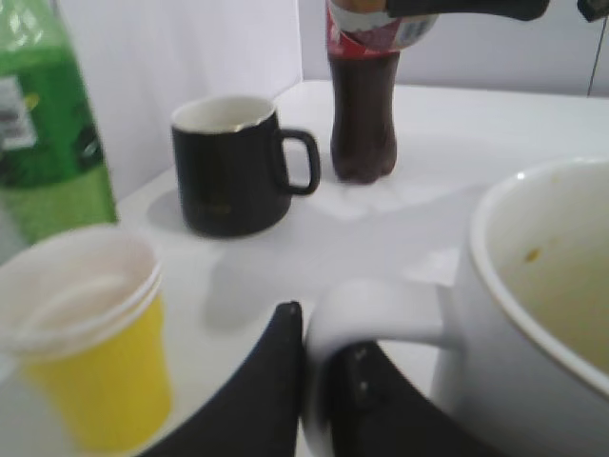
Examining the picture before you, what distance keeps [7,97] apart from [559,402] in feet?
0.81

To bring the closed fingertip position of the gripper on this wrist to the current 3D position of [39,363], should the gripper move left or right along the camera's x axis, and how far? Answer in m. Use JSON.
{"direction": "left", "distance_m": 0.100}

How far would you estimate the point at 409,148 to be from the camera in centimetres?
48.6

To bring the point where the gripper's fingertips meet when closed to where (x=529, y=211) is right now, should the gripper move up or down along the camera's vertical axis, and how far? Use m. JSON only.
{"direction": "up", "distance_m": 0.035}

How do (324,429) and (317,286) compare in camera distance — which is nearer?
(324,429)

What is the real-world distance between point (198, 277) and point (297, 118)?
314 millimetres

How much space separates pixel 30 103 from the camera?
0.23 m

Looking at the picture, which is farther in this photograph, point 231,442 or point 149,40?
point 149,40

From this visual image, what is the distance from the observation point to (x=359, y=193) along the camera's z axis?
0.41 metres

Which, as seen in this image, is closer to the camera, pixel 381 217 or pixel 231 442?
pixel 231 442

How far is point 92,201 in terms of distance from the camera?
0.27m

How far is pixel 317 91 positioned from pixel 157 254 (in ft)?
1.69

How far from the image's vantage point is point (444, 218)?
36.7 centimetres

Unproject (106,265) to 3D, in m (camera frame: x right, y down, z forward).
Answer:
(-0.097, 0.026, 0.229)

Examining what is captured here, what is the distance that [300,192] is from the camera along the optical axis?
14.44 inches

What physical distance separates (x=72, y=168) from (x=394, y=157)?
27.7 cm

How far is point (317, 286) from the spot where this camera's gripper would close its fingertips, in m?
0.19

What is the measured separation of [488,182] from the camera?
0.41 m

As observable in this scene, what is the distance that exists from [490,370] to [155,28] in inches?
17.37

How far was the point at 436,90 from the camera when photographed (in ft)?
2.11

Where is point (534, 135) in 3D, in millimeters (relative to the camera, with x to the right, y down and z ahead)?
(239, -79, 493)

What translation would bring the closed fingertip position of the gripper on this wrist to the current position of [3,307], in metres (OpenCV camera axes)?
(-0.124, 0.003, 0.070)

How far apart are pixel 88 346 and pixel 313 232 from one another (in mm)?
209

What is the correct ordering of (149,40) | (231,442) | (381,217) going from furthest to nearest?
1. (149,40)
2. (381,217)
3. (231,442)

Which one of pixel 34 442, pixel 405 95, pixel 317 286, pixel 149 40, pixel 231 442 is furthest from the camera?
pixel 405 95

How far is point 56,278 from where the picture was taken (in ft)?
0.73

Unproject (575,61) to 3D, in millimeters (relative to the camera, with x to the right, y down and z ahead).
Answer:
(342, -190, 598)
